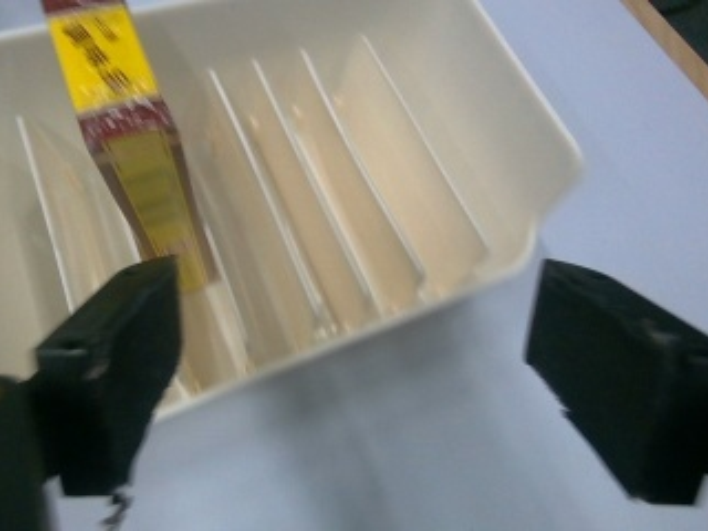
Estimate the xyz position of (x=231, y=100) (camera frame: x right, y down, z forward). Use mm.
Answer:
(-60, -80, 229)

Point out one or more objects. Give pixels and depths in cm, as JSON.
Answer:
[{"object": "bin", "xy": [512, 122], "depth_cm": 20.9}]

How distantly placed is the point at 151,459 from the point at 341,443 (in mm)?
85

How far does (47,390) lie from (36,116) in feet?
0.57

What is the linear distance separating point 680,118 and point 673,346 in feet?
1.16

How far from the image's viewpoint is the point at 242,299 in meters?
0.23

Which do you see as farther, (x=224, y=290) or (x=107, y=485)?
(x=224, y=290)

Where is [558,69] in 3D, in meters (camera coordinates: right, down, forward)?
(0.140, -0.135, 0.346)

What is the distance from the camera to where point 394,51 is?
0.808 feet

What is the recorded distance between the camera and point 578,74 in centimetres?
34.9

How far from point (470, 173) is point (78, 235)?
18.4 centimetres

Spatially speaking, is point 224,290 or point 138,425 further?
point 224,290

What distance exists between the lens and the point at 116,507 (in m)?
0.19

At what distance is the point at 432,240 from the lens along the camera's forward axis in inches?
8.79

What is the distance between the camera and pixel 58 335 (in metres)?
0.06

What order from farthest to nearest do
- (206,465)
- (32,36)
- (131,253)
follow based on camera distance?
1. (131,253)
2. (206,465)
3. (32,36)

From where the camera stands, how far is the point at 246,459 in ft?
0.69

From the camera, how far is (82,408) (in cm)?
6.2
